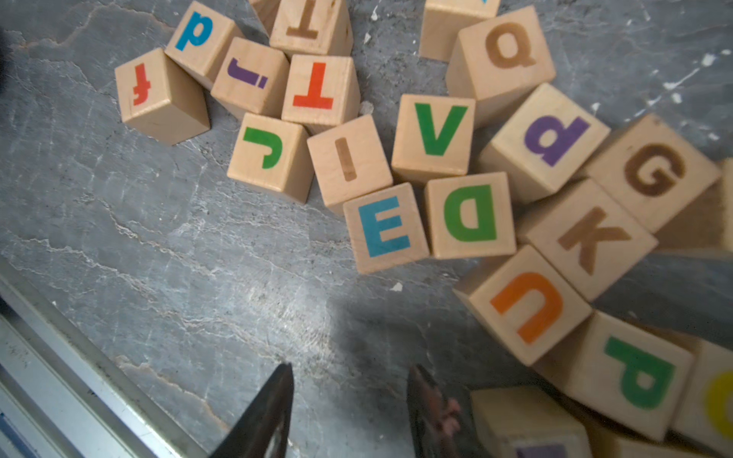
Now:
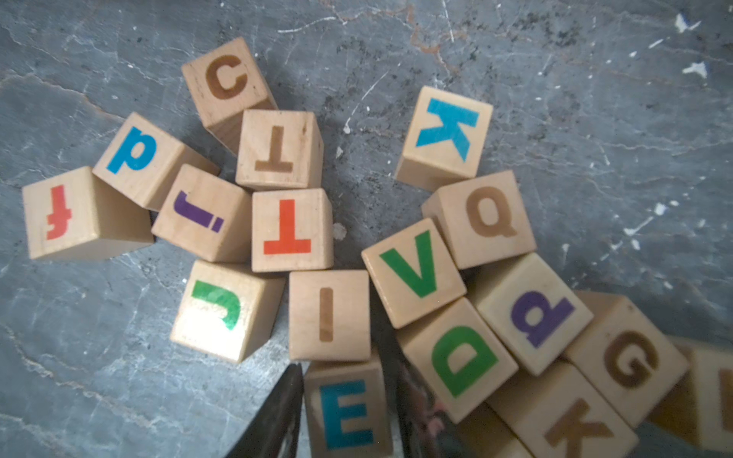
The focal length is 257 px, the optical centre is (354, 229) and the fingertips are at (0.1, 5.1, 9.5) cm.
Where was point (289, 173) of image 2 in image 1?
[313, 39]
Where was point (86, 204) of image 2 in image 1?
[161, 76]
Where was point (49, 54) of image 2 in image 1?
out of view
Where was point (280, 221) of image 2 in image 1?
[310, 80]
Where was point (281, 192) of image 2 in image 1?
[315, 56]
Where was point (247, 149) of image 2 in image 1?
[282, 16]
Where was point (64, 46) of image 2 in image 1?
out of view
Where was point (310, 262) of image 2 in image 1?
[329, 117]
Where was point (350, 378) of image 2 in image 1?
[384, 196]
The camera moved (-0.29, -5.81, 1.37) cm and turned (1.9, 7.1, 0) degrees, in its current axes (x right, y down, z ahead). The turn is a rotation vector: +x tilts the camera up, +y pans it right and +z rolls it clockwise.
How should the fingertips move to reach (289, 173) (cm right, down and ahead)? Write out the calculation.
In image 1: (313, 39)
Lens distortion: small, but non-square pixels can throw off triangulation
Depth by eye ≈ 10.2 cm
Right of the camera = (x - centre x) × depth / focal length = (289 - 354) × 10.2 / 257 = -2.6 cm
Down from the camera = (y - centre y) × depth / focal length = (173 - 229) × 10.2 / 257 = -2.2 cm
From the fingertips = (right, down, depth) - fingertips = (-2.6, -2.2, 10.2) - (0.1, 5.1, 9.5) = (-2.7, -7.3, 0.7) cm
Would the fingertips close on that exact spot? no
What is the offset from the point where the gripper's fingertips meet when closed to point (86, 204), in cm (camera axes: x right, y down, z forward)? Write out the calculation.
In image 1: (161, 76)
Lens distortion: small, but non-square pixels can throw off triangulation
Depth by eye ≈ 10.5 cm
Right of the camera = (x - centre x) × depth / focal length = (86 - 354) × 10.5 / 257 = -10.9 cm
Down from the camera = (y - centre y) × depth / focal length = (204 - 229) × 10.5 / 257 = -1.0 cm
From the fingertips = (right, down, depth) - fingertips = (-10.9, -1.0, 10.5) - (0.1, 5.1, 9.5) = (-11.0, -6.1, 1.0) cm
Would the fingertips close on that exact spot? no
